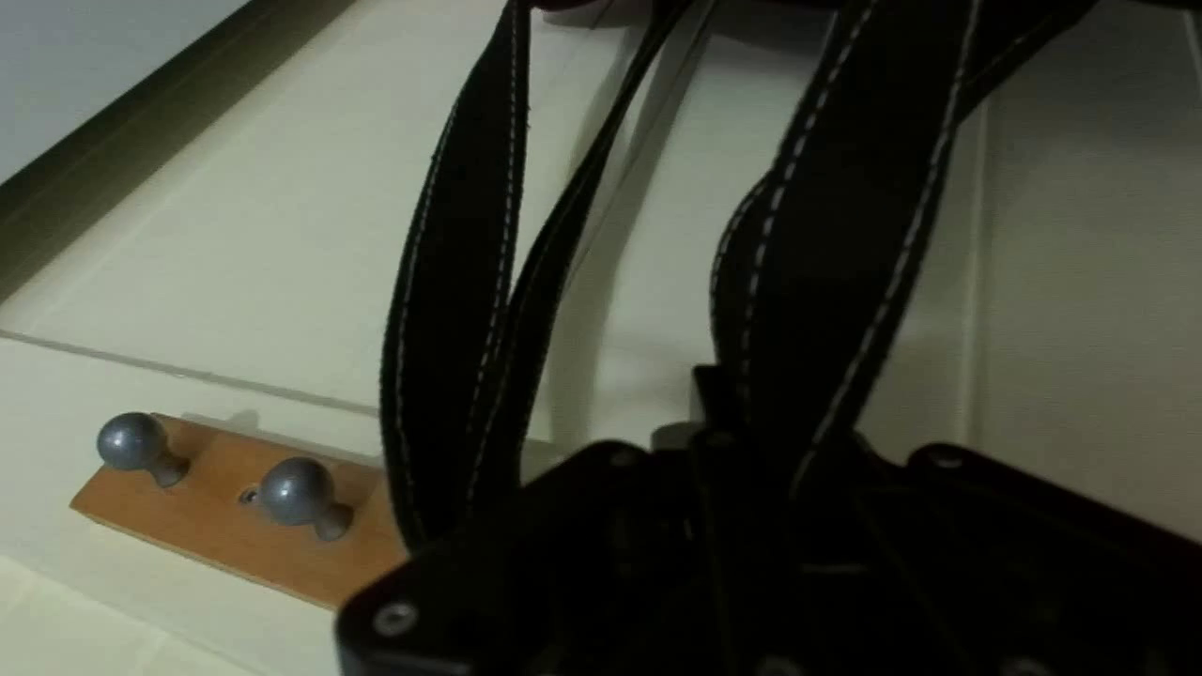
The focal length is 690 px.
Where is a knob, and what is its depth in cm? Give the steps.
Position in the image: (131, 439)
Endpoints: (136, 469), (155, 419)
Apparent span = √((155 − 136)² + (469 − 419)²) = 53 px
True span ≈ 1.7 cm
Depth = focal length × true span ÷ apparent span = 690 × 1.7 ÷ 53 = 22.1 cm
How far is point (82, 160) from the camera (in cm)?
54.8
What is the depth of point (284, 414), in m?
0.276
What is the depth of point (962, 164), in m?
0.304
